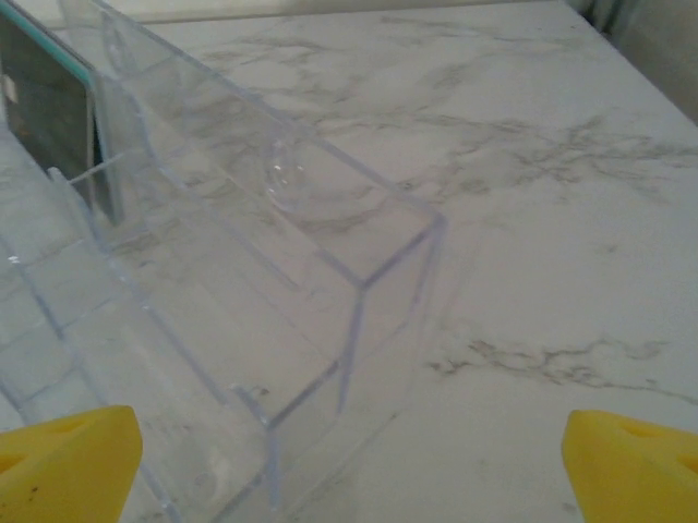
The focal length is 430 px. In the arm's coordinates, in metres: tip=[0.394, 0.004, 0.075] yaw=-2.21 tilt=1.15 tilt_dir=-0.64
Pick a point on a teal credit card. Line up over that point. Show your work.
Teal credit card: pixel (47, 81)
Going straight down, the gripper lands at: (354, 499)
Offset right in the image: about -0.100 m
Offset up in the image: about 0.103 m
Image right, in the arm's axes = (cos(yaw), sin(yaw)) = (cos(-2.21), sin(-2.21)) = (-0.597, -0.803)
Image up, in the arm's axes = (-sin(yaw), cos(yaw)) = (0.803, -0.597)
Move = offset right * image right + offset up * image up = -0.100 * (-0.597, -0.803) + 0.103 * (0.803, -0.597) = (0.142, 0.019) m
Goal = tip + move = (0.394, 0.004) + (0.142, 0.019) = (0.536, 0.023) m
Length of the move = sqrt(0.142^2 + 0.019^2) = 0.143 m
Already lined up (within 0.02 m)? 0.143 >= 0.02, so no
